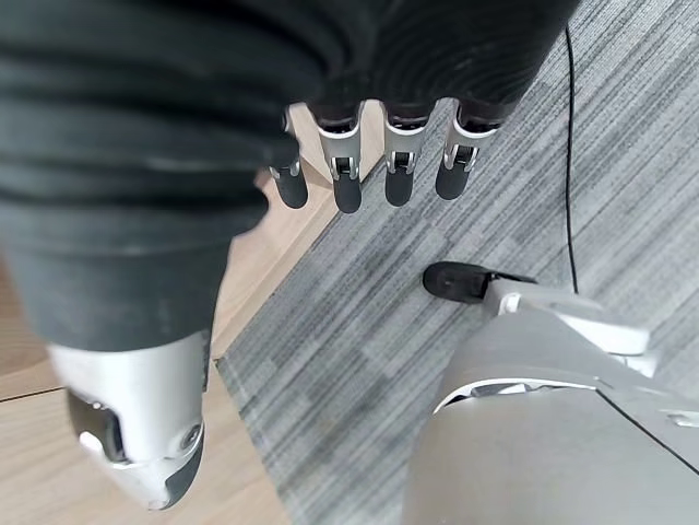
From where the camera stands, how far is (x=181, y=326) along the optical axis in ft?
0.213

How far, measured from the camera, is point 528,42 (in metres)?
0.066

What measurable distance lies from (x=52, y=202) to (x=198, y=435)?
6.7 cm

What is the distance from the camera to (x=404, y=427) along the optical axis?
60.7cm

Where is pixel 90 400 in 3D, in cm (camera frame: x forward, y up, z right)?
(6.5, -2.3, -4.6)

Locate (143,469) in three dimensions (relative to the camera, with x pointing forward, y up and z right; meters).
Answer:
(0.074, -0.041, -0.041)

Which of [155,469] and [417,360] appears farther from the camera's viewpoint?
[417,360]

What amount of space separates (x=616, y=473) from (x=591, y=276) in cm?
52.1

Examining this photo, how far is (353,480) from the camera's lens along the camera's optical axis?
0.633m

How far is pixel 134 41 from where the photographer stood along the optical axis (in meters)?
0.039

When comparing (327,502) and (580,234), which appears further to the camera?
(327,502)

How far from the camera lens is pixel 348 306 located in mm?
633

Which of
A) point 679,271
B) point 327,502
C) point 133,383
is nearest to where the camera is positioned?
point 133,383

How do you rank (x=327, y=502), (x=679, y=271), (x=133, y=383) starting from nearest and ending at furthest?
(x=133, y=383)
(x=679, y=271)
(x=327, y=502)

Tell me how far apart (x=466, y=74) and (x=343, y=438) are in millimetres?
659

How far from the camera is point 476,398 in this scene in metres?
0.174

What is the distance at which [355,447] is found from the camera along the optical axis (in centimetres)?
63.1

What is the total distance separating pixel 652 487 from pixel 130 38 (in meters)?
0.165

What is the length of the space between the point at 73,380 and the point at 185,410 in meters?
0.022

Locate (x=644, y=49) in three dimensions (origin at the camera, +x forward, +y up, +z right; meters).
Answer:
(0.497, 0.338, 0.464)

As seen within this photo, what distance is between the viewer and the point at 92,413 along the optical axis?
0.066 meters

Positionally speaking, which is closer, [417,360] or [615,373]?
[615,373]
